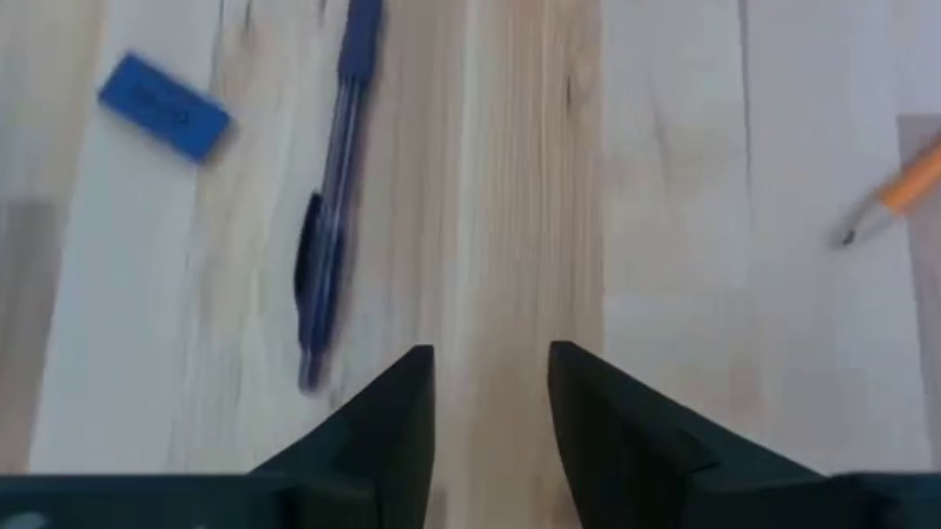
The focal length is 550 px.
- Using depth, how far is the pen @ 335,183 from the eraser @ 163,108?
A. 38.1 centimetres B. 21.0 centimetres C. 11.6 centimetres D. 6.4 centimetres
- D
